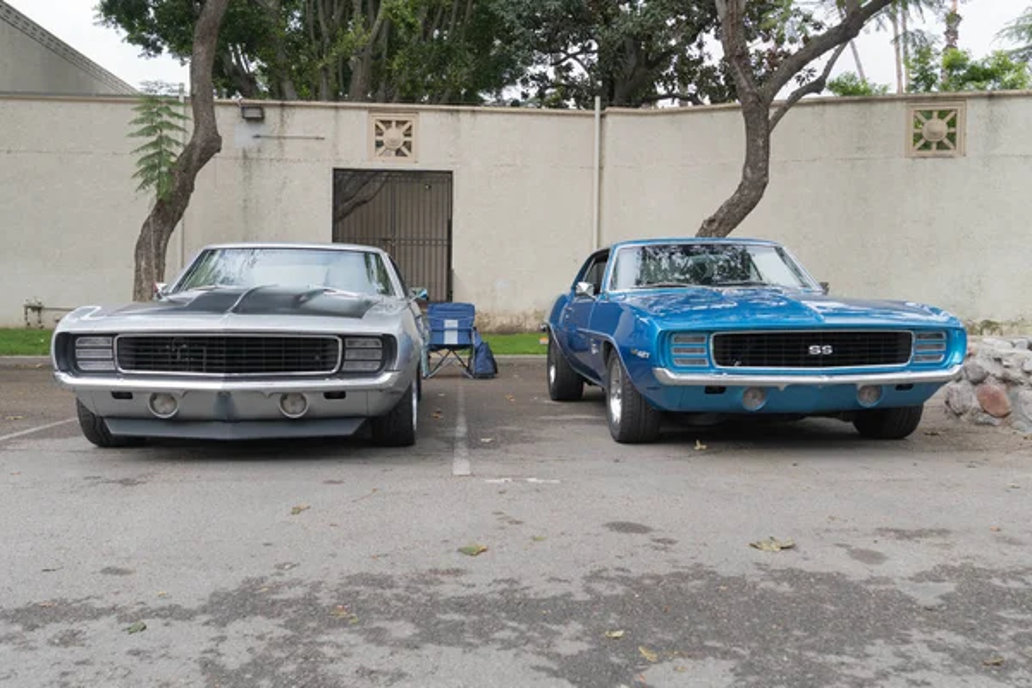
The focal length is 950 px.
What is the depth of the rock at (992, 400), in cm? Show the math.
Opposite edges: (993, 382), (993, 418)
Actual span: about 28.0 cm
Span in pixels = 418 - 382 = 36 px
Depth = focal length * actual span / span in pixels = 950 * 28.0 / 36 = 738.9 cm
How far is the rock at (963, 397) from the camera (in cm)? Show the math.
Opposite edges: (961, 382), (961, 417)
Actual span: about 29.4 cm
Span in pixels = 417 - 382 = 35 px
Depth = focal length * actual span / span in pixels = 950 * 29.4 / 35 = 798.0 cm
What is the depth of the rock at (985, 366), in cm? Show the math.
Opposite edges: (964, 369), (1003, 369)
Actual span: about 30.3 cm
Span in pixels = 1003 - 964 = 39 px
Depth = focal length * actual span / span in pixels = 950 * 30.3 / 39 = 738.1 cm
